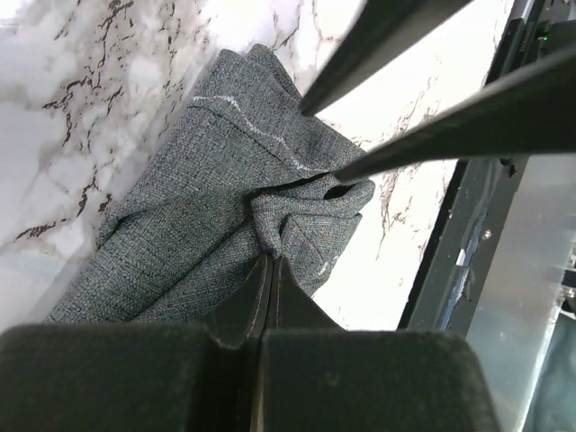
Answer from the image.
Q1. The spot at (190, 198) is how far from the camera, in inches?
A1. Roughly 4.8 in

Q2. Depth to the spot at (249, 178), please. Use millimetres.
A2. Roughly 130 mm

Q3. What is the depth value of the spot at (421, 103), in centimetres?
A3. Roughly 23.9 cm

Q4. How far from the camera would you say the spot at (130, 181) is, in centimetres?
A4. Roughly 12.4 cm

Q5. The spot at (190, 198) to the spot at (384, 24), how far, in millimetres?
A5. Roughly 80 mm

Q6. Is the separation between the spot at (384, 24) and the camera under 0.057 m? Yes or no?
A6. No

